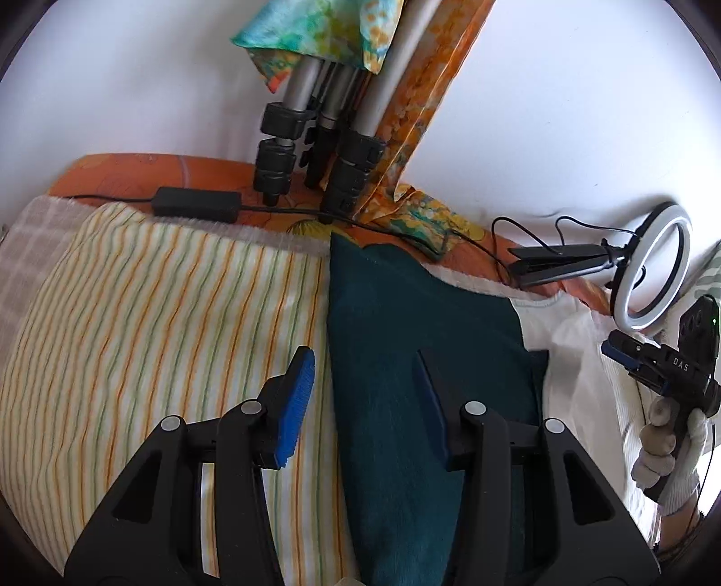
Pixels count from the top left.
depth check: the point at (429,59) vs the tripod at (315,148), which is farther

the tripod at (315,148)

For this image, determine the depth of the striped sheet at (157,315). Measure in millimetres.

108 millimetres

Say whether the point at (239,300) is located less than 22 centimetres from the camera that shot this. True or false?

true

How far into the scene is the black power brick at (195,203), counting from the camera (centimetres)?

15.5 centimetres

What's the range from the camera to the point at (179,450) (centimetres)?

5.3 centimetres

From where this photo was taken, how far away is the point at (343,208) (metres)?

0.183 metres

